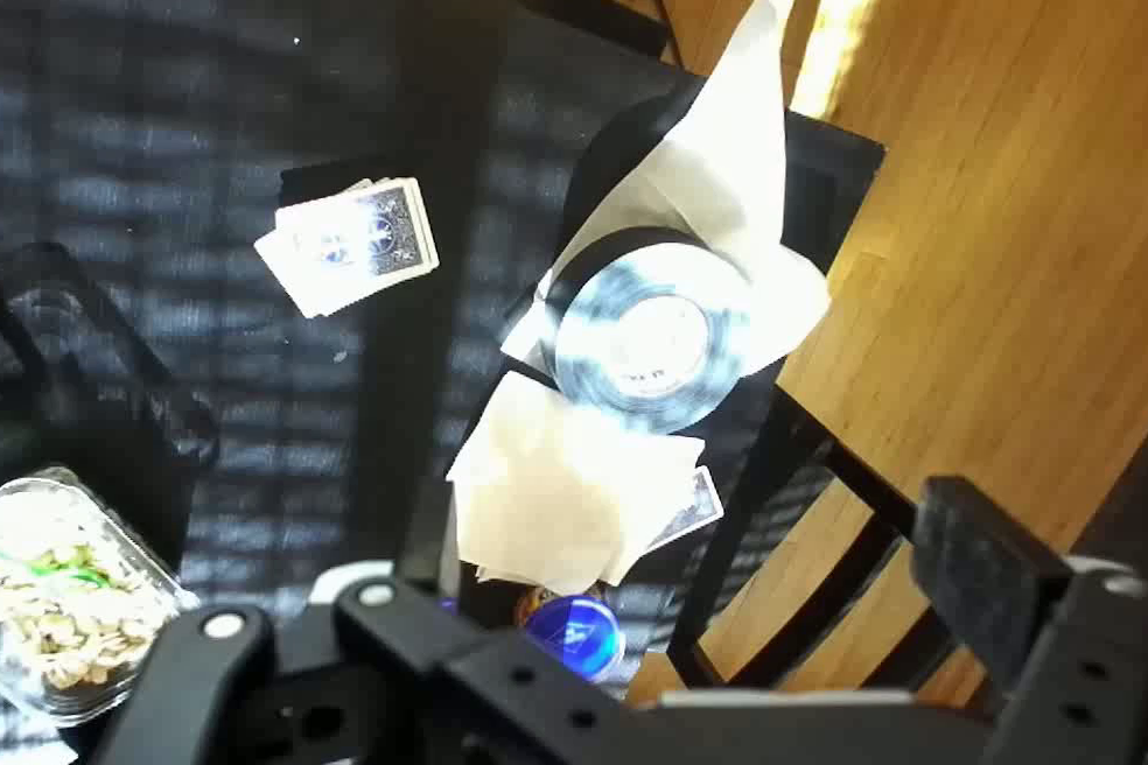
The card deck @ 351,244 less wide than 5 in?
Yes
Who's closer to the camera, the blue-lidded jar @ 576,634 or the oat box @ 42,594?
oat box
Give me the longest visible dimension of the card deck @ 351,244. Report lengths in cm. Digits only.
11.0
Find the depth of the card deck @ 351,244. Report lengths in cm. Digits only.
58.5
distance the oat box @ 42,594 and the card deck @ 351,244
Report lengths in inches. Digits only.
13.0
